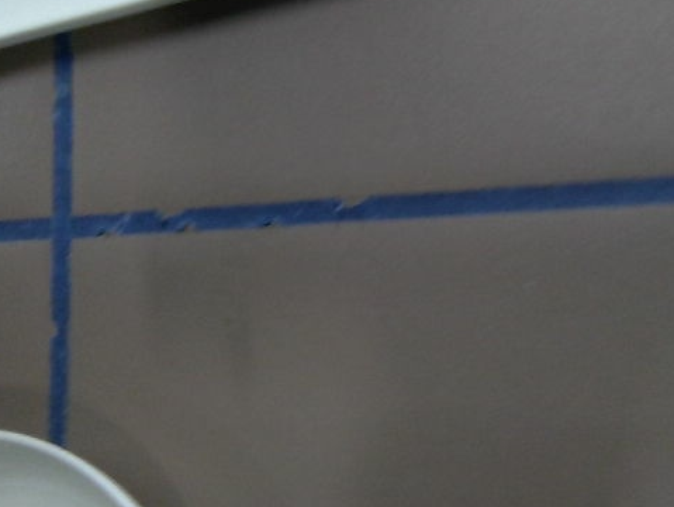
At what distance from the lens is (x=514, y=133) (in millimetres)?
234

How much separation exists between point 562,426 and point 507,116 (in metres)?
0.112

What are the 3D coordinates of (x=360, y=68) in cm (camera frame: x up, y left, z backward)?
(7.1, -0.9, -25.0)

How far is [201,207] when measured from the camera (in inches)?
10.48

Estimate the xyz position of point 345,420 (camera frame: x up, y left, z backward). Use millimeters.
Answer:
(-63, -3, -244)

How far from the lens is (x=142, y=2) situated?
0.274m

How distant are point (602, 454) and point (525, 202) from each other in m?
0.092

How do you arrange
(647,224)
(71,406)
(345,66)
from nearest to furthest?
(647,224), (345,66), (71,406)

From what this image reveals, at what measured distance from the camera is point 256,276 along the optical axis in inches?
10.15

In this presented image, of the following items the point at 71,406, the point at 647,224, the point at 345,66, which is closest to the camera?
the point at 647,224

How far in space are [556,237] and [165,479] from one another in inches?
7.13

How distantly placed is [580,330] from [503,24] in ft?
0.376

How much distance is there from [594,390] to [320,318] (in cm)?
10.2

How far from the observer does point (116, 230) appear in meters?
0.278

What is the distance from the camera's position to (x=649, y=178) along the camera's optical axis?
22.0 cm

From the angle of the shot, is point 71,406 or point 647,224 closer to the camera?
point 647,224

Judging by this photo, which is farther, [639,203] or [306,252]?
[306,252]

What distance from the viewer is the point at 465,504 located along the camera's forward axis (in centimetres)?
22.9

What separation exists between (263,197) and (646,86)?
0.146 m

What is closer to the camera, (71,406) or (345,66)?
(345,66)

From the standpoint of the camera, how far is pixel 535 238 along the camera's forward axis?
22.9cm

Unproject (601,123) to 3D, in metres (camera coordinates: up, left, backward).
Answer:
(0.046, -0.093, -0.227)

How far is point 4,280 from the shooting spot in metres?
0.291
